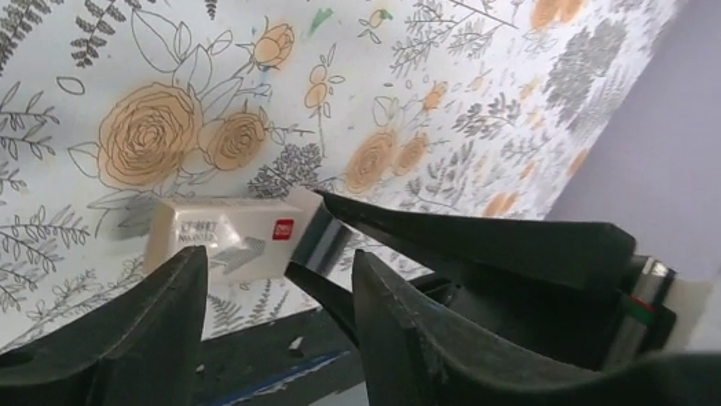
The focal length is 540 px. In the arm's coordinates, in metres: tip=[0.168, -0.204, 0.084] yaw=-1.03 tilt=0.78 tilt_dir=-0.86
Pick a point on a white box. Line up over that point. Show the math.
White box: at (249, 238)
Going straight down, the gripper lands at: (143, 150)
Gap right in the picture ~ 0.016 m
Gap up in the picture ~ -0.028 m
Picture right, in the arm's axes = (cos(yaw), sin(yaw)) = (cos(-1.03), sin(-1.03)) = (0.515, -0.857)
Picture up, in the arm's axes = (-sin(yaw), cos(yaw)) = (0.857, 0.515)
Move = gap right * picture right + gap up * picture up = 0.016 * (0.515, -0.857) + (-0.028) * (0.857, 0.515) = (-0.016, -0.028) m
New position = tip + move = (0.168, -0.204) + (-0.016, -0.028) = (0.152, -0.232) m
Distance to move = sqrt((-0.016)**2 + (-0.028)**2) = 0.032 m
Lined up before the move (within 0.02 m)? 0.032 >= 0.02, so no
